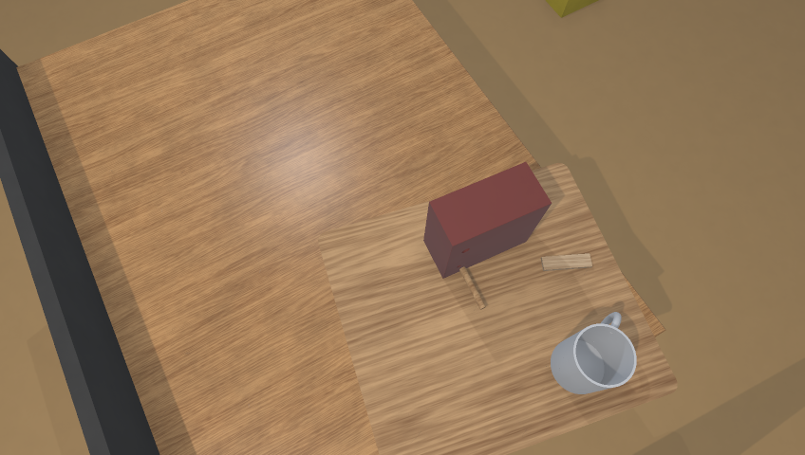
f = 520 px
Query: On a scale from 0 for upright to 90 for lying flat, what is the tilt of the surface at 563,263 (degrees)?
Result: 89°.
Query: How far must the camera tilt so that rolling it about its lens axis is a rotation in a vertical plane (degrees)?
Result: 68°.
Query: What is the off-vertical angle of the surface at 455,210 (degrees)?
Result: 90°.
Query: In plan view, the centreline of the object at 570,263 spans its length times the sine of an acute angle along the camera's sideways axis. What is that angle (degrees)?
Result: 84°.
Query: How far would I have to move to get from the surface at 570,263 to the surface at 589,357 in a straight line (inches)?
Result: 5.8 inches.
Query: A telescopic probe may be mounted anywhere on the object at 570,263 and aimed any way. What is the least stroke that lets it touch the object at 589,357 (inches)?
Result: 3.7 inches.
